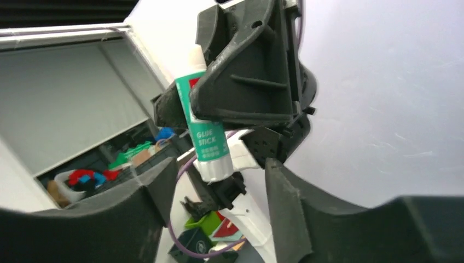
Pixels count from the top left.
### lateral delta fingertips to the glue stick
Left: 0.006 meters

